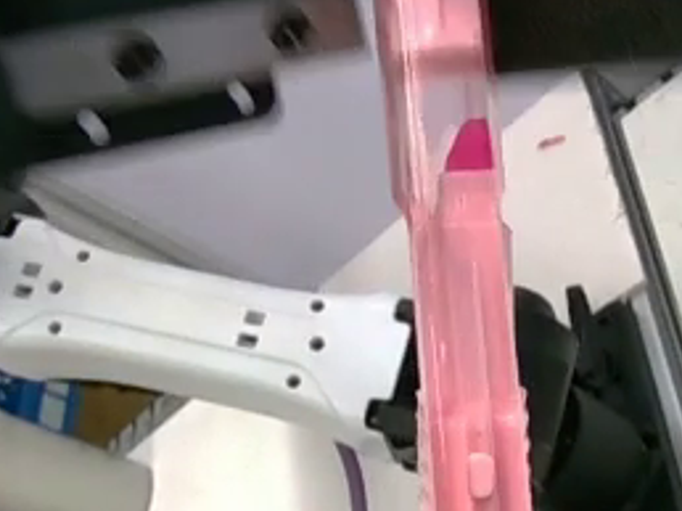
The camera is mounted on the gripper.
Farther one, the point at <466, 67> or the point at <641, 165>?
the point at <641, 165>
Range to the point at <474, 41>?
11.7 cm
Next: the point at <226, 374> or the point at <199, 178>, which is closer to the camera?
the point at <226, 374>
Please report the distance between the lens and the point at <522, 176>.
68.3 cm
Compute the depth of the point at <318, 78> in camera coordinates.
68.9 cm
